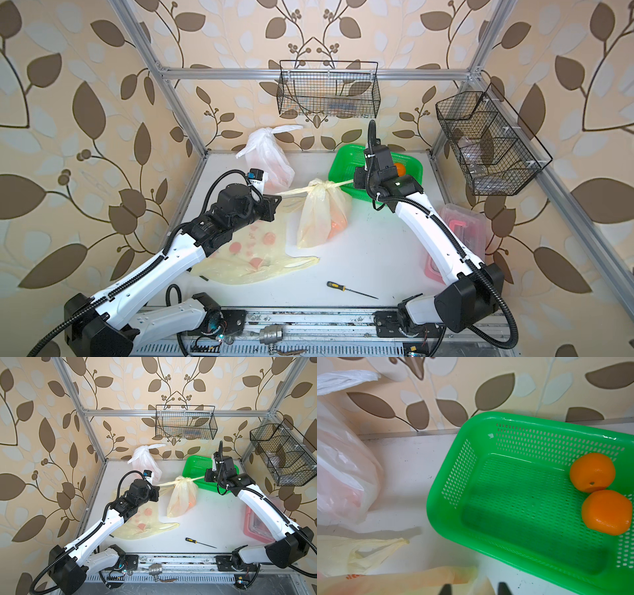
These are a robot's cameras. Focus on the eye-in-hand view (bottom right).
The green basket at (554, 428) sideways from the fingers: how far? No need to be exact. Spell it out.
right: sixteen centimetres

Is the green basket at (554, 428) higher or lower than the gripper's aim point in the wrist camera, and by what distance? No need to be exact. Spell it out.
up: five centimetres

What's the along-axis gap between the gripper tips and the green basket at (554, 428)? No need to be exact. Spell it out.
twenty-nine centimetres

